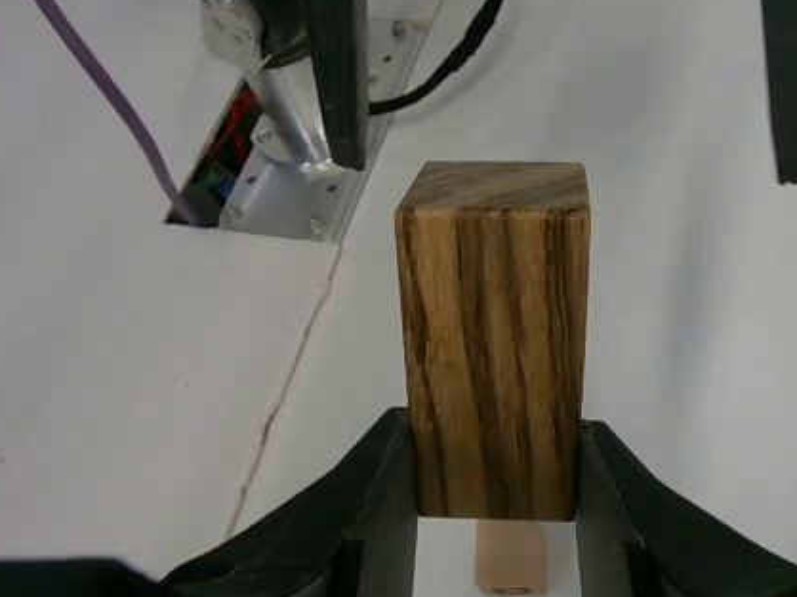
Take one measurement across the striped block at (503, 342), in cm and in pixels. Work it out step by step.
True size ≈ 2.9 cm
Opposite edges: (403, 342), (584, 342)
Apparent size = 584 - 403 = 181 px
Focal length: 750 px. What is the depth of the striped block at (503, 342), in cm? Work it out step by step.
Depth = focal length · true size / apparent size = 750 · 2.9 / 181 = 12.0 cm
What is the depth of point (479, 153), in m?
0.495
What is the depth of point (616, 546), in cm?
9.1
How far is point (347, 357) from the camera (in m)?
0.434
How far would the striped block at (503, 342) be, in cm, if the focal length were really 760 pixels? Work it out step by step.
Depth = focal length · true size / apparent size = 760 · 2.9 / 181 = 12.2 cm
